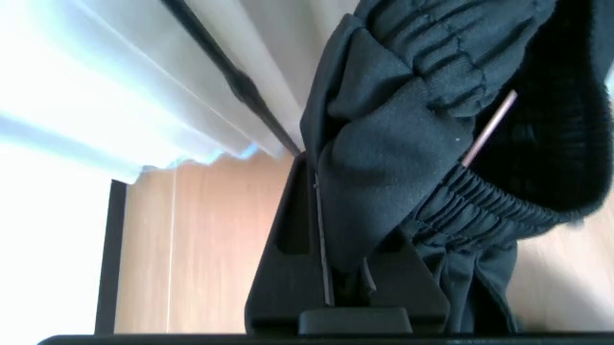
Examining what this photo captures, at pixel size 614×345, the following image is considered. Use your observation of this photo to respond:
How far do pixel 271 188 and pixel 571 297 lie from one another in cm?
110.1

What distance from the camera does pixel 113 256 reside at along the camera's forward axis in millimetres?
1475

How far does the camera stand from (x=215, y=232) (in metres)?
1.405

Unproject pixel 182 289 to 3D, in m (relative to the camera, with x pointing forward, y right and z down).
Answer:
(1.349, -0.522, 0.500)

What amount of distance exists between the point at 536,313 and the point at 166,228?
58.10 inches

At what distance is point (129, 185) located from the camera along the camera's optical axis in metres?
1.633

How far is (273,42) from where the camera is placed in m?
0.706

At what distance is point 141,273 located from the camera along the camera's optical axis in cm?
143.9

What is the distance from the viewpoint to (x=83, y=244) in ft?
4.515

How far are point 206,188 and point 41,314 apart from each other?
0.759 m

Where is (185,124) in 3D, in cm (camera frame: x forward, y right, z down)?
(108.2, -40.8, -17.3)

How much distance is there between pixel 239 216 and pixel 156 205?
462 mm

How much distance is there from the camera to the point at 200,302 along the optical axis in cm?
130.2

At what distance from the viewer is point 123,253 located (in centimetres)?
150.6

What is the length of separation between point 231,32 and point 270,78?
20.4 centimetres

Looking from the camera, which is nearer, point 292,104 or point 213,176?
point 292,104

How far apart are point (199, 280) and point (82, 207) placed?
2.107ft

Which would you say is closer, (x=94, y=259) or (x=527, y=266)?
(x=527, y=266)

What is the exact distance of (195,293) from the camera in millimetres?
1326

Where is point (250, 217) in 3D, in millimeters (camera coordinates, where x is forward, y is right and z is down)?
(1385, -233, 190)

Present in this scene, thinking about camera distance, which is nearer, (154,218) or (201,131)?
(201,131)
